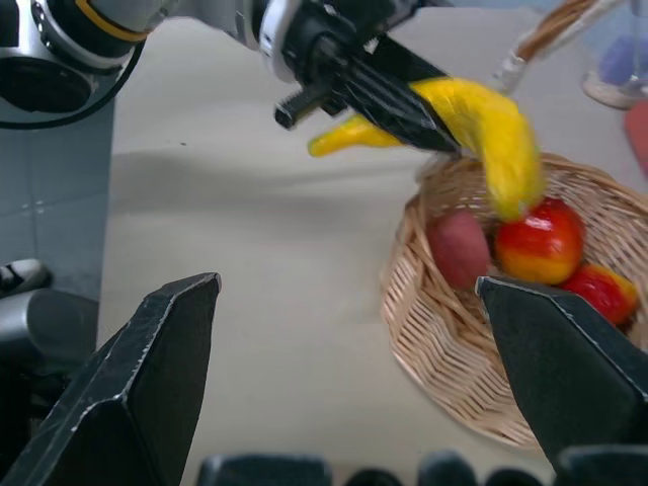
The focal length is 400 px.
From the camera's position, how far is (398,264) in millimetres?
276

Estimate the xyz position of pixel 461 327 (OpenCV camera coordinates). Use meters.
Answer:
(0.080, 0.048, 0.227)

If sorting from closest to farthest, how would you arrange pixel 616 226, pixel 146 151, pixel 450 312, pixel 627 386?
1. pixel 627 386
2. pixel 450 312
3. pixel 616 226
4. pixel 146 151

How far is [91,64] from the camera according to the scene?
0.905ft

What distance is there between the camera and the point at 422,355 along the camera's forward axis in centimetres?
27.0

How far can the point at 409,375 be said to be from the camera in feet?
0.987

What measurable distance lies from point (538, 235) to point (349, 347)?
17.0cm

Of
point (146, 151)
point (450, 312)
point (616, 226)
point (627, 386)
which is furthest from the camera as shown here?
point (146, 151)

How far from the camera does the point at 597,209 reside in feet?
1.039

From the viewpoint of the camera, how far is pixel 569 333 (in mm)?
70

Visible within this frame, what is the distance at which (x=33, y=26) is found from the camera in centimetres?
25.8

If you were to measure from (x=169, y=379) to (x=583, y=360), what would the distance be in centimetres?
7.0

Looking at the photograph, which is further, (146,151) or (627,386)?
(146,151)

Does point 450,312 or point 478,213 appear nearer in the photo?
point 450,312

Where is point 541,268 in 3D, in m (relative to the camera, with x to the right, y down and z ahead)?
(0.173, 0.020, 0.312)

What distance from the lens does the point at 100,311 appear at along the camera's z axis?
0.310 m

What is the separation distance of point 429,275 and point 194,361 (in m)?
0.188

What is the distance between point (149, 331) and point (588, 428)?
0.075 m

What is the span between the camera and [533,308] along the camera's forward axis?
80mm

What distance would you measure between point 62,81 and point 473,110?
274 millimetres

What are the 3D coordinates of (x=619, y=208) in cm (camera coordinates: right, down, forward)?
(22.8, -2.7, 30.3)

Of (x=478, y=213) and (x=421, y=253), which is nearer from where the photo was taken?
(x=421, y=253)

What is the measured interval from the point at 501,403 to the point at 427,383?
55 mm
